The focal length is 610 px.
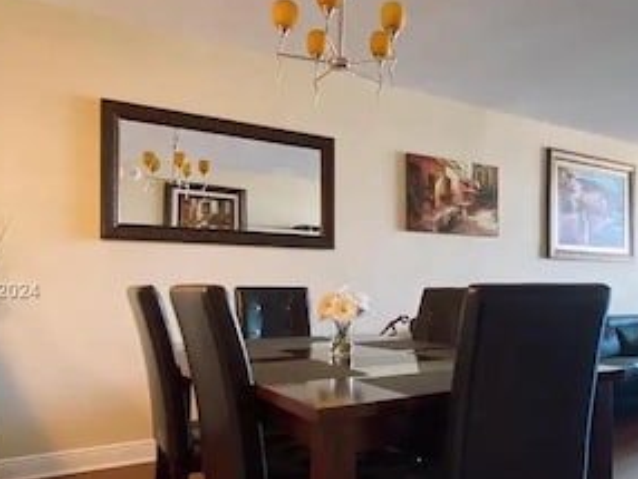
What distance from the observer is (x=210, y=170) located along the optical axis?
12.9ft

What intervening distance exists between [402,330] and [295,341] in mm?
1673

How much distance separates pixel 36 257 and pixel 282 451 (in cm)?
210

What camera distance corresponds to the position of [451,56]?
3.82 meters

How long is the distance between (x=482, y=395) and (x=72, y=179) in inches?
117

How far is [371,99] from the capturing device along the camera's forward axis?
14.5 ft

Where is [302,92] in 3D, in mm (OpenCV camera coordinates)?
(-53, -940, 4201)

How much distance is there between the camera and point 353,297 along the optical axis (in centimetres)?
225

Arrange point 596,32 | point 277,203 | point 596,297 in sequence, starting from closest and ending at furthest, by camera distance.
point 596,297
point 596,32
point 277,203

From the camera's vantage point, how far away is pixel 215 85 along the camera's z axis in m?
3.98

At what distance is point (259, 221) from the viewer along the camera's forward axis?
4014mm

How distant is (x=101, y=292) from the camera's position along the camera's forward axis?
12.1 ft

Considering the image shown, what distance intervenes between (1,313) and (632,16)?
359 cm

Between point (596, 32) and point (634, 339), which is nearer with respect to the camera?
point (596, 32)

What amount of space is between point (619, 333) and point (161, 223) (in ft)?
11.8

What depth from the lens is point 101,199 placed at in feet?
12.1

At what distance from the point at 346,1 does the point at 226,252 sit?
1634mm

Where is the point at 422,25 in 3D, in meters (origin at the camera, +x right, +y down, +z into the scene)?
(0.60, -1.17, 3.42)

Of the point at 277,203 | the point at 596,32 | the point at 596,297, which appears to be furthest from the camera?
the point at 277,203

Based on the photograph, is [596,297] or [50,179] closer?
[596,297]

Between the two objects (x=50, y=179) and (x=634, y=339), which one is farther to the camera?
(x=634, y=339)

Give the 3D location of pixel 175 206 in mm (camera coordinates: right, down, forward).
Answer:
(-762, -170, 3834)

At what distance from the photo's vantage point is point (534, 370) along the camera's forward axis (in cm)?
127
